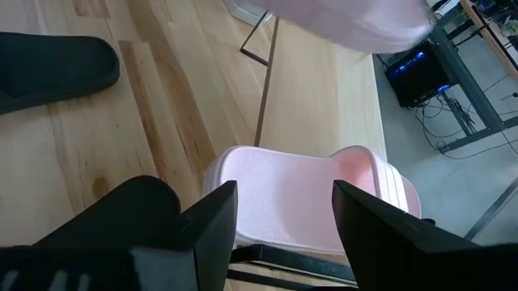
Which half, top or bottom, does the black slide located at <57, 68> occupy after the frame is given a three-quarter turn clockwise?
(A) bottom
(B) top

(A) bottom

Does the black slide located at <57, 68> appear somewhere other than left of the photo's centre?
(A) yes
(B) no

(B) no

